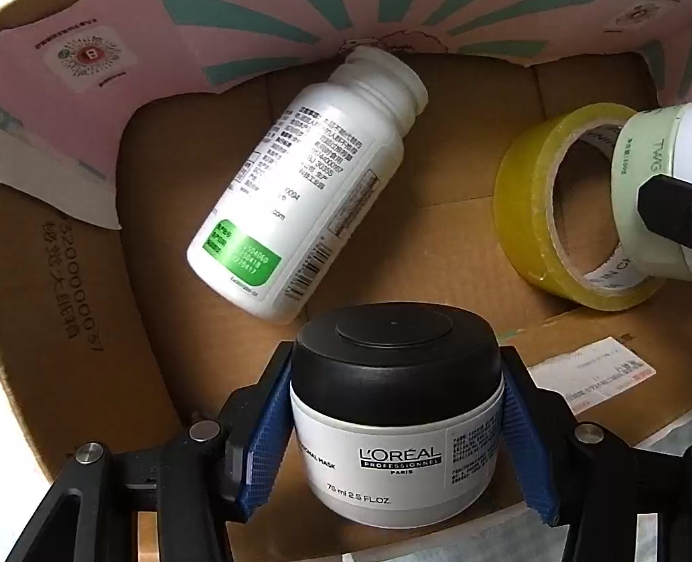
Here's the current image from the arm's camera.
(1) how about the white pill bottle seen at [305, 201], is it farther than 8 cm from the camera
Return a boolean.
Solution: True
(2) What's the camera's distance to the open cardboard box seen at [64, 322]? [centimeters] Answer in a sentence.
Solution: Its depth is about 11.9 cm.
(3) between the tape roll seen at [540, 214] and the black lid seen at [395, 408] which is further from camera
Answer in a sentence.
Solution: The more distant is the tape roll.
